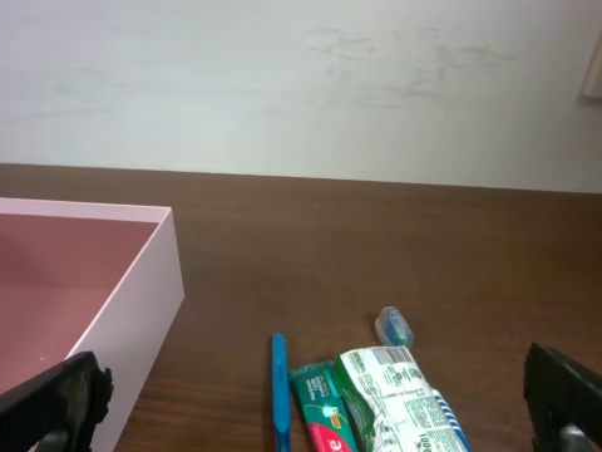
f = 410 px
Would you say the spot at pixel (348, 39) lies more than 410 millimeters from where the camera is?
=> Yes.
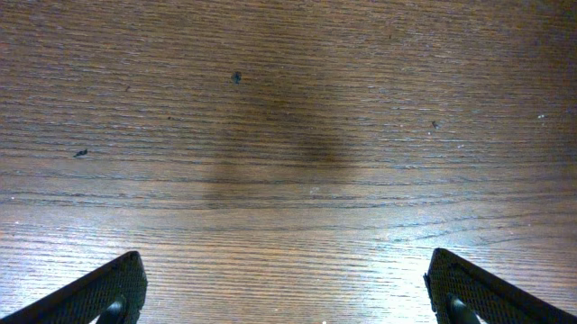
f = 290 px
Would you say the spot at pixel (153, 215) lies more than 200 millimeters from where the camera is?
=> No.
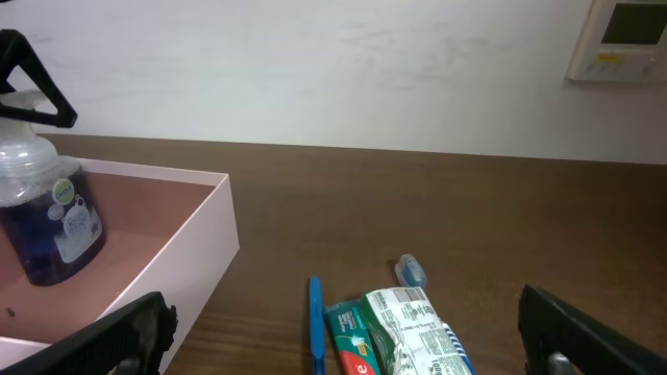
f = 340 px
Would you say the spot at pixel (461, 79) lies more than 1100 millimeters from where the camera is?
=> No.
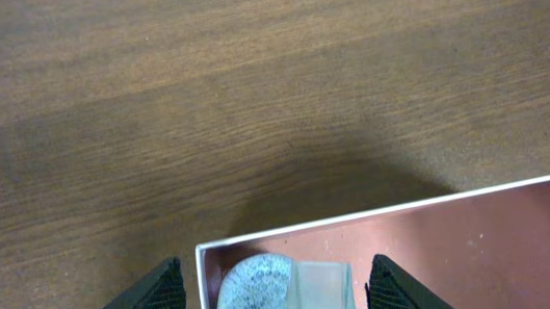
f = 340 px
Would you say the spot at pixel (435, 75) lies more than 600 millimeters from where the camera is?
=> No.
